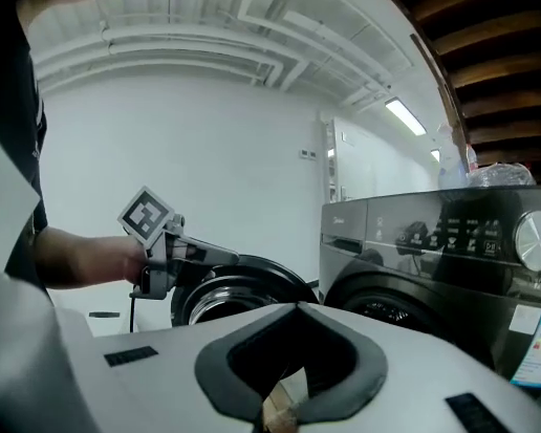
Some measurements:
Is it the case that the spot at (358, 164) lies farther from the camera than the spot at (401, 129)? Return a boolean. False
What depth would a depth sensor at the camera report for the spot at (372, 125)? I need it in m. 2.06
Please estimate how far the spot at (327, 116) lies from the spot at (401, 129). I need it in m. 1.91
